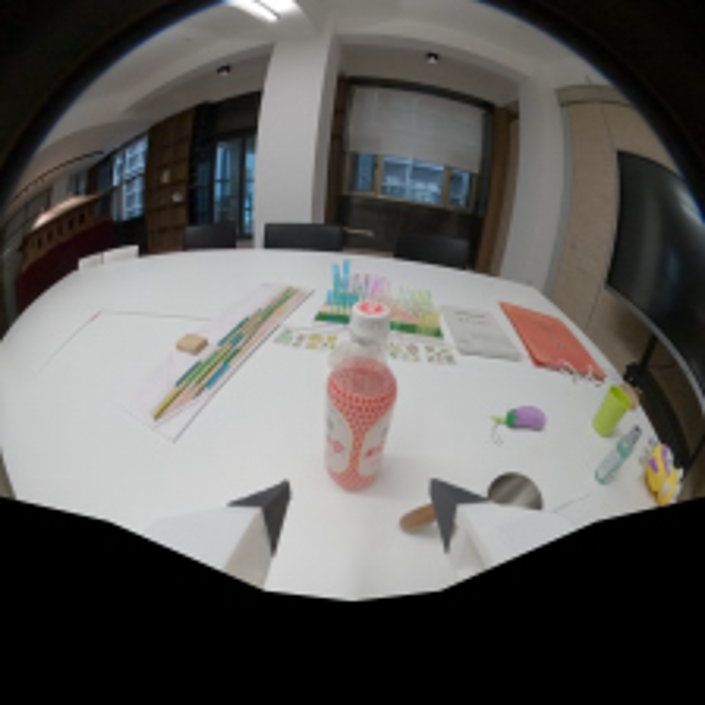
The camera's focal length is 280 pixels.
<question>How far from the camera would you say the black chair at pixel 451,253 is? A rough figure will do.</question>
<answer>156 cm</answer>
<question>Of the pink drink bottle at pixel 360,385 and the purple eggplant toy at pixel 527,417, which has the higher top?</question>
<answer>the pink drink bottle</answer>
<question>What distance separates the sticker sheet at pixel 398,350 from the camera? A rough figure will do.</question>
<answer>57 cm</answer>
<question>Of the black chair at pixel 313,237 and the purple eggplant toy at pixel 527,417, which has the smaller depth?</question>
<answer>the purple eggplant toy</answer>
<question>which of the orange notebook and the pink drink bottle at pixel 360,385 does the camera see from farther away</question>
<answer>the orange notebook</answer>
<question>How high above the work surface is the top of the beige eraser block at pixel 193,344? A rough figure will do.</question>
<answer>2 cm</answer>
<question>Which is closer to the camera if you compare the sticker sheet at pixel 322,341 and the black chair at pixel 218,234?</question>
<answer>the sticker sheet</answer>
